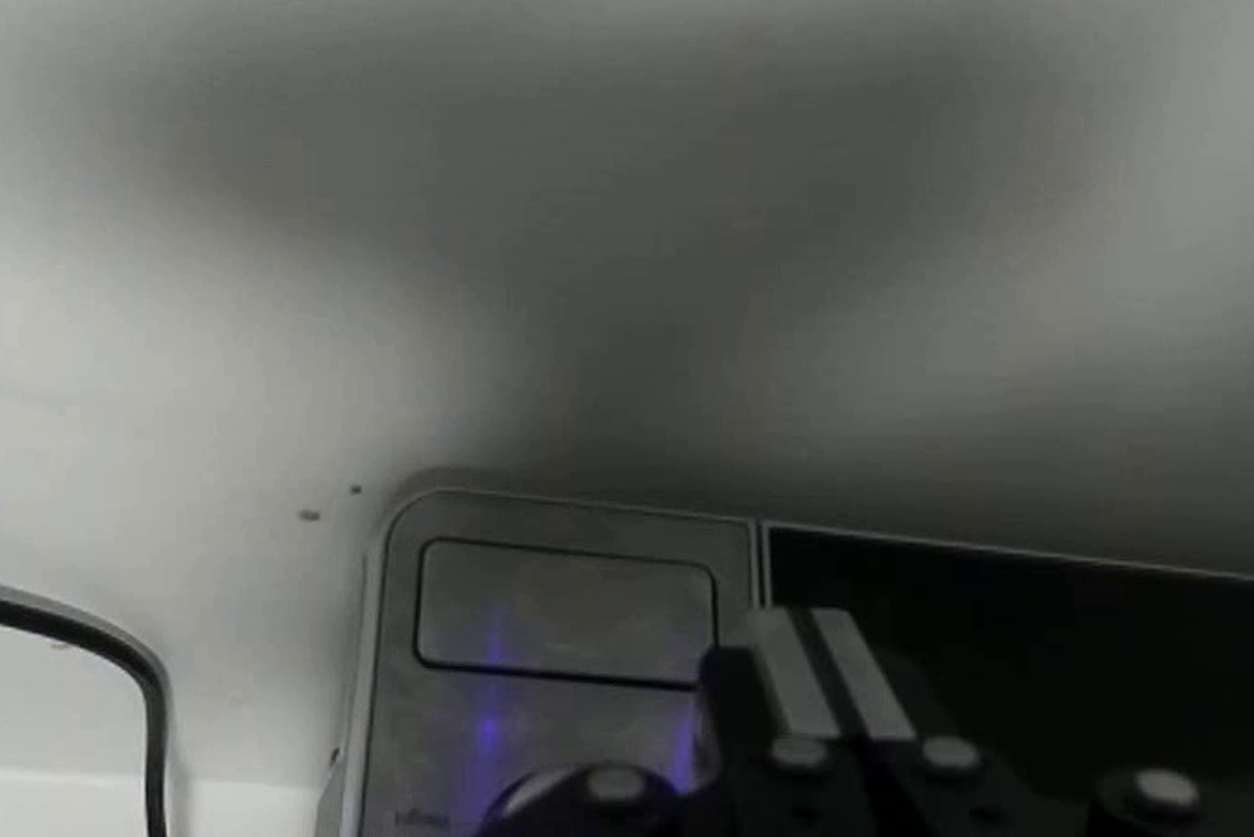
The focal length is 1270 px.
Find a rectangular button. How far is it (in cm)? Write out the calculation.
Position in the image: (540, 611)
Opposite edges: (420, 601), (712, 625)
Apparent size = √((712 - 420)² + (625 - 601)²) = 293 px
Real size ≈ 5.9 cm
Depth = focal length · real size / apparent size = 1270 · 5.9 / 293 = 25.6 cm
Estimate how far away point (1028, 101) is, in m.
0.182
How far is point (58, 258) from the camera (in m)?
0.219
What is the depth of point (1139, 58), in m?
0.174
